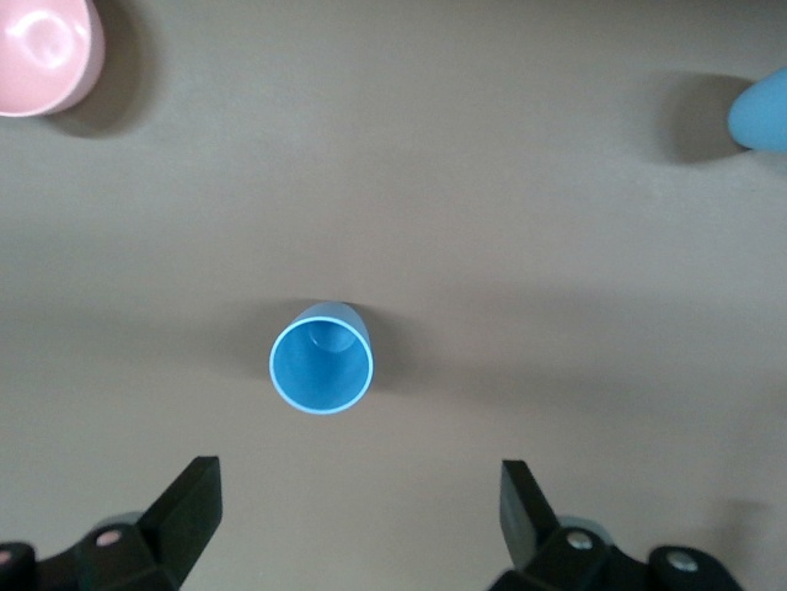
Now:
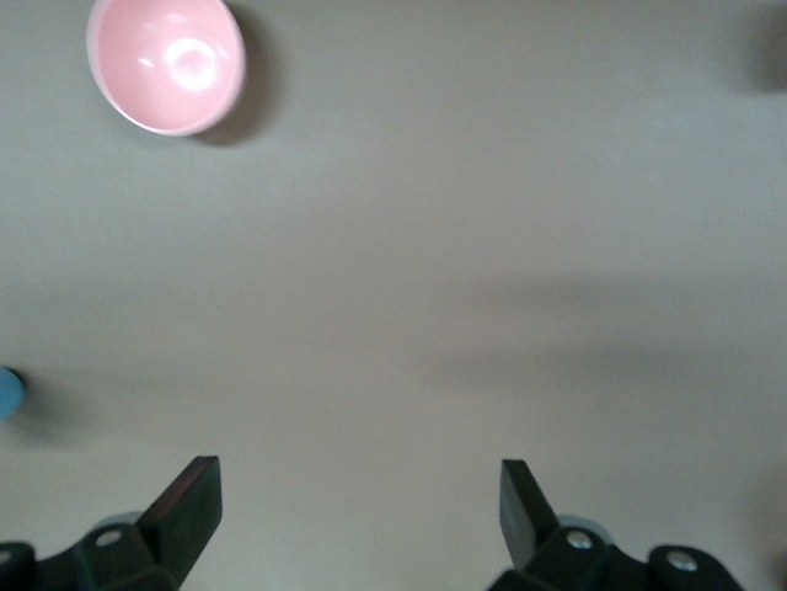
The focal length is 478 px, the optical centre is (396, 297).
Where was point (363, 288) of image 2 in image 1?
[232, 313]
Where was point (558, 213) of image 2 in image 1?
[451, 256]
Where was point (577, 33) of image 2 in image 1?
[485, 64]
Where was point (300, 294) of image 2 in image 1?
[162, 312]
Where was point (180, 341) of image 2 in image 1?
[22, 349]
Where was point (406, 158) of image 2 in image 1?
[288, 176]
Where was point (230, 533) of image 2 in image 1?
hidden
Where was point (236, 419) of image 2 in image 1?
[83, 440]
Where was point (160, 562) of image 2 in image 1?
on the gripper
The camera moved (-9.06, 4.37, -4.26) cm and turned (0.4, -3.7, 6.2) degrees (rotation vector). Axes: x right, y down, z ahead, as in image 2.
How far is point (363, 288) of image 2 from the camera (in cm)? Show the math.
Match in image 1: (232, 313)
Lens distortion: small
Without the rotation = (232, 313) rotated by (-0.4, 3.7, -6.2) degrees = (268, 332)
Disparity in x = 268 - 363 = -95 px
Pixels from centre = 268 - 396 = -128 px
Depth = (focal length × move right - pixels from centre × move ahead) / disparity = (478 × (-9.06) - (-128) × (-4.26)) / (-95) = (-4330.68 - 545.28) / (-95) = -4875.96 / (-95) = 51.3 cm
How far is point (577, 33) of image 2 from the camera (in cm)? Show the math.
Match in image 1: (485, 64)
Lens distortion: small
Without the rotation = (485, 64) rotated by (-0.4, 3.7, -6.2) degrees = (491, 55)
Disparity in x = 491 - 577 = -86 px
Pixels from centre = 491 - 396 = 95 px
Depth = (focal length × move right - pixels from centre × move ahead) / disparity = (478 × (-9.06) - 95 × (-4.26)) / (-86) = (-4330.68 - (-404.7)) / (-86) = -3925.98 / (-86) = 45.7 cm
